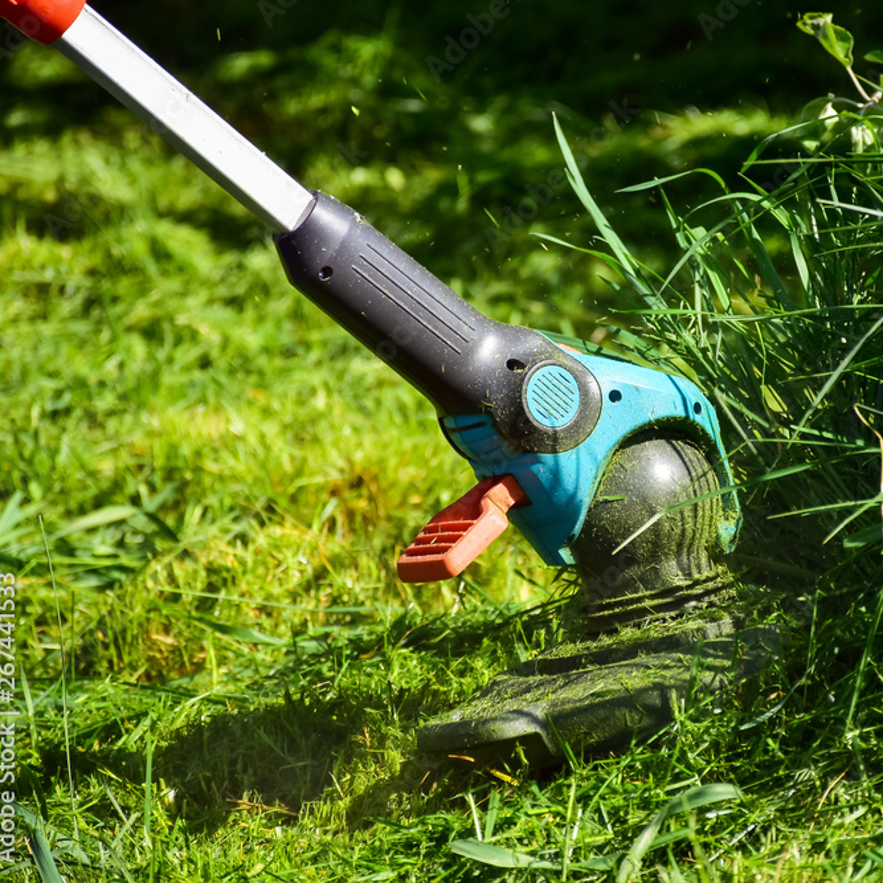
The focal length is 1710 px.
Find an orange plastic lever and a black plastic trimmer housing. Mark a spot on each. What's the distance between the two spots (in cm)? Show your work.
Orange plastic lever: at (461, 531), depth ≈ 80.8 cm
Black plastic trimmer housing: at (429, 327), depth ≈ 80.6 cm
Offset in the image plane ≈ 9.7 cm
Depth offset = 80.8 - 80.6 = 0.2 cm
Straight-line distance = √(offset in the image plane² + depth offset²) = √(9.7² + 0.2²) = 9.7 cm
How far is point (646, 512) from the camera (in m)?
0.83
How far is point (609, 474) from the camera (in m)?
0.83
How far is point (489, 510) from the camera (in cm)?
81.3
